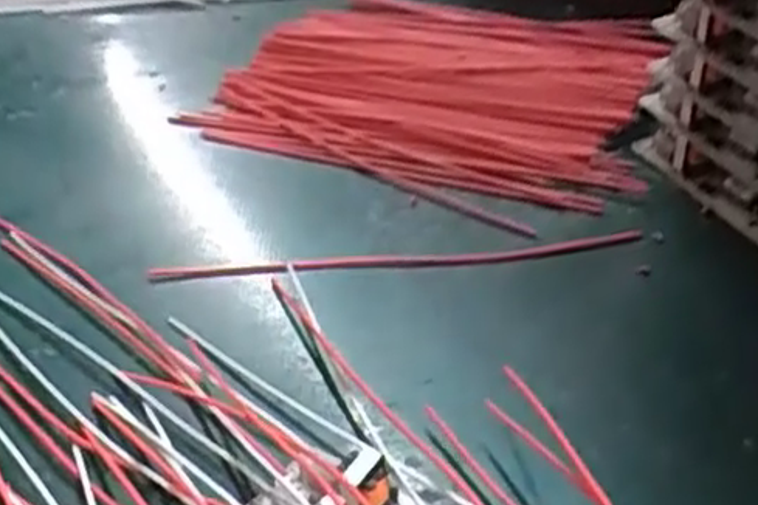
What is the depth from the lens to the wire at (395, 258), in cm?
30.3
